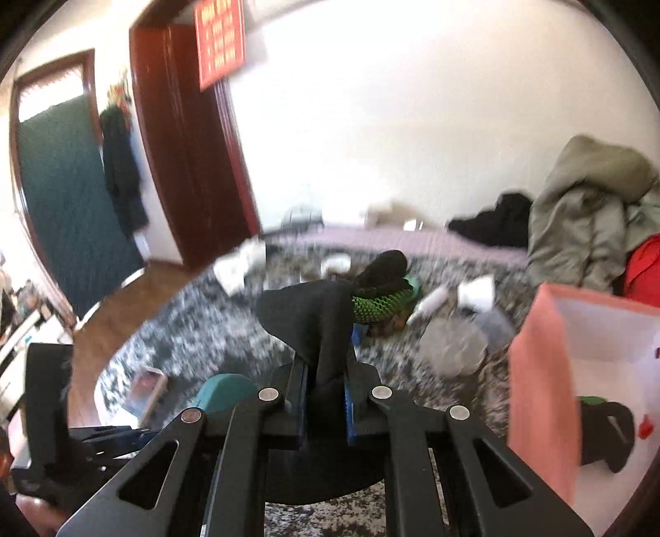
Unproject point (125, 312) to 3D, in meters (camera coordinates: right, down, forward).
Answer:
(-1.538, 0.244, 1.505)

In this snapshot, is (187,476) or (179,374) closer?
(187,476)

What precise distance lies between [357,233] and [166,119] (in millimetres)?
1464

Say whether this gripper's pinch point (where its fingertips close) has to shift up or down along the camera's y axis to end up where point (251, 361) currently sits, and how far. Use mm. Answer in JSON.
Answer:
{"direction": "down", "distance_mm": 92}

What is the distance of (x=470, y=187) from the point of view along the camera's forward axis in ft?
1.959

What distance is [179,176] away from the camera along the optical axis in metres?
1.362

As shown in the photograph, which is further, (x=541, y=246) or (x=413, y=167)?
(x=413, y=167)

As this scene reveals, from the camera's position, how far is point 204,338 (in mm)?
437

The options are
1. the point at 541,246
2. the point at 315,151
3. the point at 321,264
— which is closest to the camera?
the point at 541,246

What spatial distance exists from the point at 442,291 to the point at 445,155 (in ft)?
1.385

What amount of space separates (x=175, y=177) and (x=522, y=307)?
180.9 centimetres

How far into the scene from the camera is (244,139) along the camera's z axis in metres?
0.889

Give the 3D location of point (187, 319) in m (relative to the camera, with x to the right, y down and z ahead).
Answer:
(-0.298, 0.086, 0.493)

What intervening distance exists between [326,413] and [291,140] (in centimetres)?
90.4

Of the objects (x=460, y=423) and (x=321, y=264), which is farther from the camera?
(x=321, y=264)

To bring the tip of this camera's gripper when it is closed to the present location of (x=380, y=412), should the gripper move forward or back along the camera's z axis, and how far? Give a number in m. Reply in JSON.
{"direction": "back", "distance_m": 0.056}

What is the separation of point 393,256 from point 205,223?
1707 mm

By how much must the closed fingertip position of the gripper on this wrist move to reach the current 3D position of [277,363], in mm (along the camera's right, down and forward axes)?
(-72, 90, 239)

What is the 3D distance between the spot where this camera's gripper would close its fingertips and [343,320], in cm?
3.2

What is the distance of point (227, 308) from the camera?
0.507 m

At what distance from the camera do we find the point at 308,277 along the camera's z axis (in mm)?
559

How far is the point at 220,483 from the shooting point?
0.041 m

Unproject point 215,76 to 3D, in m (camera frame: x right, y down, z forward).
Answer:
(-0.465, -0.864, 0.743)

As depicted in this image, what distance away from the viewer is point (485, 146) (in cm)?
50.7

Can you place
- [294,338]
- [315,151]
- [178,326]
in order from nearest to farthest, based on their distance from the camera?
[294,338]
[178,326]
[315,151]

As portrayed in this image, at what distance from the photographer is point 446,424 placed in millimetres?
63

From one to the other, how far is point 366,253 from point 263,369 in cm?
37.2
